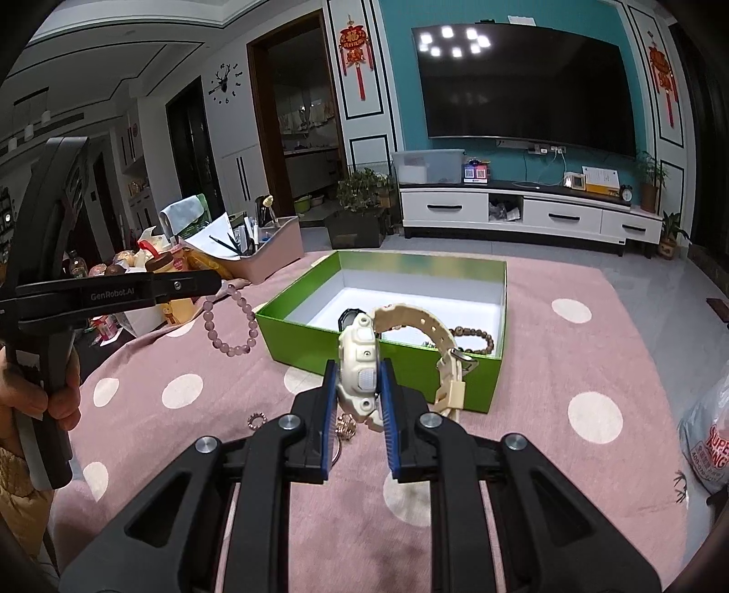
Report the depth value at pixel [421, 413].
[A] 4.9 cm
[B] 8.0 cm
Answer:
B
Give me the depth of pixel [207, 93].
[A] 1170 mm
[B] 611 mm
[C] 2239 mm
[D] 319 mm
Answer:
C
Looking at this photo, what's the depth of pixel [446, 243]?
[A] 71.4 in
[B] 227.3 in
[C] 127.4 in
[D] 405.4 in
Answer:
A
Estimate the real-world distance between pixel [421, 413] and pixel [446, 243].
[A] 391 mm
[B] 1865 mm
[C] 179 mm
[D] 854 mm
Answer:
B
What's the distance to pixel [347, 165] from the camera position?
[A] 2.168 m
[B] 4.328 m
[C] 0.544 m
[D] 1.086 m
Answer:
A
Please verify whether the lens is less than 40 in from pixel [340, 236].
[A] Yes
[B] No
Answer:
B
